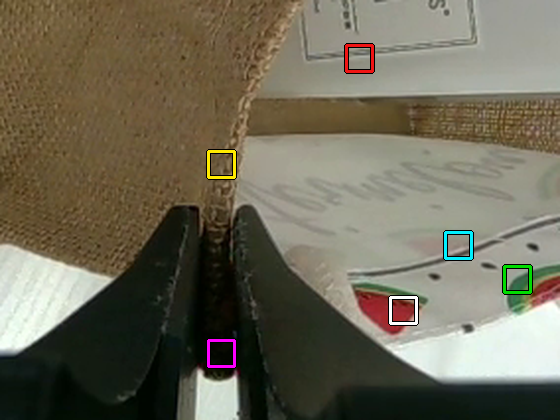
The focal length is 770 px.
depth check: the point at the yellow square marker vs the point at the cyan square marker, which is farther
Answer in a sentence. Given the point at the yellow square marker and the point at the cyan square marker, the farther one from the lens is the point at the cyan square marker.
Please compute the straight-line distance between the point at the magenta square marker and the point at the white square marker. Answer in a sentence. Measured point to point, the point at the magenta square marker and the point at the white square marker are 2.7 inches apart.
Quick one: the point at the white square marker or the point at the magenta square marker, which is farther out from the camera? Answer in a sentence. Looking at the point at the magenta square marker and the point at the white square marker, the one further back is the point at the white square marker.
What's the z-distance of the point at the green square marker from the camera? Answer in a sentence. From the look of it, the point at the green square marker is 8.2 inches from the camera.
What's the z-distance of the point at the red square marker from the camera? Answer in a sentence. The point at the red square marker appears at a camera distance of 9.3 inches.
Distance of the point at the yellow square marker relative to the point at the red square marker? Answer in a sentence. The point at the red square marker and the point at the yellow square marker sit about 4.5 inches from each other.
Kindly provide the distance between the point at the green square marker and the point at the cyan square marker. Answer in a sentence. Going straight from the point at the green square marker to the point at the cyan square marker covers 0.7 inches.
